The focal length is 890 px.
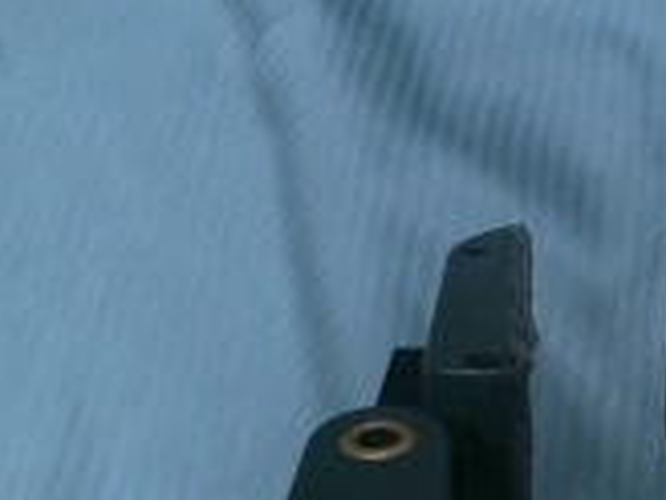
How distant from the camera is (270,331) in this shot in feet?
0.460

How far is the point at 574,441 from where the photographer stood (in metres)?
0.122

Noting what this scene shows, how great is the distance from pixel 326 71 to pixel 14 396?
71 millimetres

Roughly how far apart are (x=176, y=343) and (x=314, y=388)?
0.076ft

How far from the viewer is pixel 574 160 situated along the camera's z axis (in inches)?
5.53

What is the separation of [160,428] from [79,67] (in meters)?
0.069

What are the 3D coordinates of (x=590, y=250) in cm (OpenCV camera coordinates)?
(4.0, 0.0, 13.3)

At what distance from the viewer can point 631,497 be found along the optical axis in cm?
11.7

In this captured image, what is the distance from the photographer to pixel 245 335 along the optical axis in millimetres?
141

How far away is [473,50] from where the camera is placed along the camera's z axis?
0.503 ft

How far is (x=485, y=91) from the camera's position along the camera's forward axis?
14.9 cm

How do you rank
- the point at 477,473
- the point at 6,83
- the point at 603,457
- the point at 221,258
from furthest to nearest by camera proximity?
the point at 6,83 > the point at 221,258 > the point at 603,457 > the point at 477,473

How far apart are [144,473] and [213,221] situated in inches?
1.60

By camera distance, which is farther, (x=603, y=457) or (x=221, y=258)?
(x=221, y=258)

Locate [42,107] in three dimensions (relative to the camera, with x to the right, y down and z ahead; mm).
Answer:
(-48, -24, 167)

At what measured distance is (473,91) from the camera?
0.492ft

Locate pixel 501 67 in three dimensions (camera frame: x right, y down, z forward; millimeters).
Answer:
(29, -32, 151)

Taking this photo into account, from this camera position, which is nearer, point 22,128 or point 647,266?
point 647,266

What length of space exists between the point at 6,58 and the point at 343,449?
12.9 centimetres

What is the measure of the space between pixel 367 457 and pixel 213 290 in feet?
0.263

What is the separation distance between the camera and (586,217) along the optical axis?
13.6 cm

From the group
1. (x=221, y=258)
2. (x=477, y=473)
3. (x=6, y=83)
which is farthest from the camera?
(x=6, y=83)

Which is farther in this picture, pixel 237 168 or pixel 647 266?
pixel 237 168
